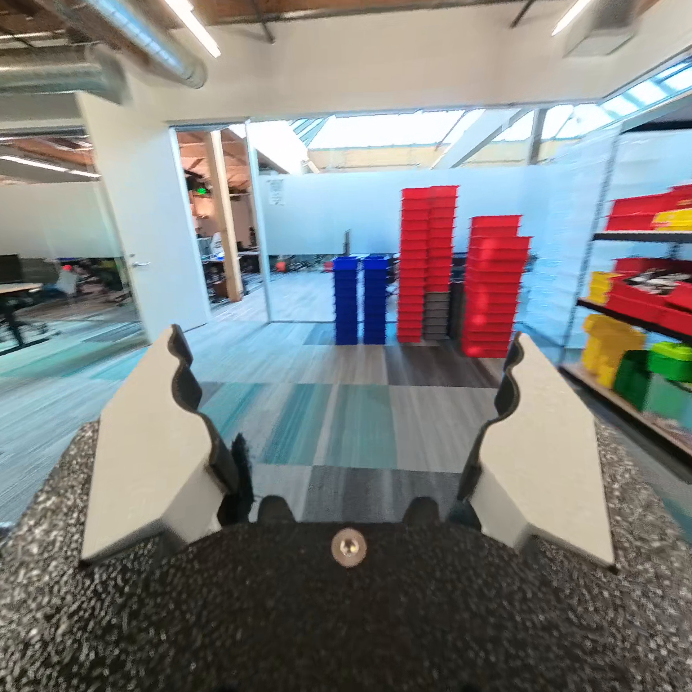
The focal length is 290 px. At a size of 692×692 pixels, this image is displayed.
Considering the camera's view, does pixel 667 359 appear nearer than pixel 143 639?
No

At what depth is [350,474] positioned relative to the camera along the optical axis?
1507mm

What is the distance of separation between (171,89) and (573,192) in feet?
14.570

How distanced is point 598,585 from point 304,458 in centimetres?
170.0

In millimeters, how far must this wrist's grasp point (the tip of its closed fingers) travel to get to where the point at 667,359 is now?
2205

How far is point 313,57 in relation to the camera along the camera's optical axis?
3019mm

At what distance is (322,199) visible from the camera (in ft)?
11.669

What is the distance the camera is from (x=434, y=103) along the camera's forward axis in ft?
10.089

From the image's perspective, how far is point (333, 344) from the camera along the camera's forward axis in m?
3.316

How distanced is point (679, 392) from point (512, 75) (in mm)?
3312

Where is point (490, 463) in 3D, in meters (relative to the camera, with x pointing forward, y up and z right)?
(0.068, -0.028, 0.034)

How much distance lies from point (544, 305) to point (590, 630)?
13.542ft

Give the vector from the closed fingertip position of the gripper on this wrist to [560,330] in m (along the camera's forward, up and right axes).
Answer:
(2.990, 0.151, 2.318)

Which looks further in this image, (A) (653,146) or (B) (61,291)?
(B) (61,291)

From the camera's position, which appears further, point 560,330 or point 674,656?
point 560,330

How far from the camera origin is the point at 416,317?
321.0cm

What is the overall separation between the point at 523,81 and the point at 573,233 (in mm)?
1634

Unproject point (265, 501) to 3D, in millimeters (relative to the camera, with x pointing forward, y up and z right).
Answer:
(61, -32, -17)

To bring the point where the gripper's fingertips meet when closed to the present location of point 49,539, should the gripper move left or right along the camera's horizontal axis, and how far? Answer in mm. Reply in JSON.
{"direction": "left", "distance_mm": 55}

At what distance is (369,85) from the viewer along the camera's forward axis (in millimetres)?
3062

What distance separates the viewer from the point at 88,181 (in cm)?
379.3

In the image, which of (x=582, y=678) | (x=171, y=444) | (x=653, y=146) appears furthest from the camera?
(x=653, y=146)

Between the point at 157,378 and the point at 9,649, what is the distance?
0.200 feet

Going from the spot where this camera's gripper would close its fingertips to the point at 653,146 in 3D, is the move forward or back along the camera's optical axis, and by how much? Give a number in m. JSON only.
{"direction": "forward", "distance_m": 2.229}

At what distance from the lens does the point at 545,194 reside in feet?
10.947

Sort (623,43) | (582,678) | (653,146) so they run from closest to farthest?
(582,678) → (653,146) → (623,43)

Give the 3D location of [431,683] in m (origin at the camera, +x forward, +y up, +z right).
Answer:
(0.037, -0.043, 0.011)
